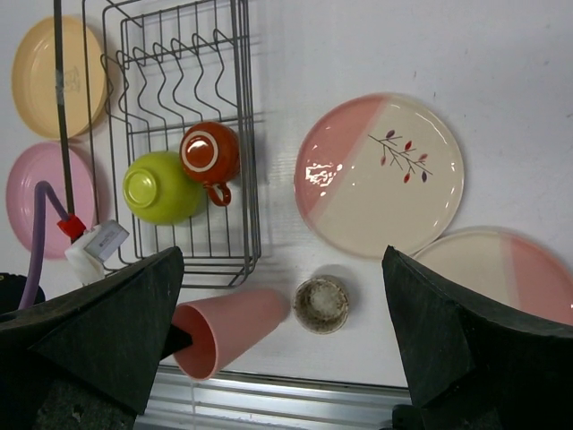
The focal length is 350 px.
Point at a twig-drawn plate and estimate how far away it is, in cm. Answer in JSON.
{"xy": [379, 174], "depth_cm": 45.1}
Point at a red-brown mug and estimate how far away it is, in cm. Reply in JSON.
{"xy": [209, 143], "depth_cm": 42.7}
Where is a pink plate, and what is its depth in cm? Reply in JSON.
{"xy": [38, 165], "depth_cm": 60.7}
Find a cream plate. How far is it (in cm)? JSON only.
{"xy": [34, 62], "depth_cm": 59.9}
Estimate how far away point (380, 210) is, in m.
0.453
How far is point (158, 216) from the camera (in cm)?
47.7
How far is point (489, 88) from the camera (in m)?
0.415
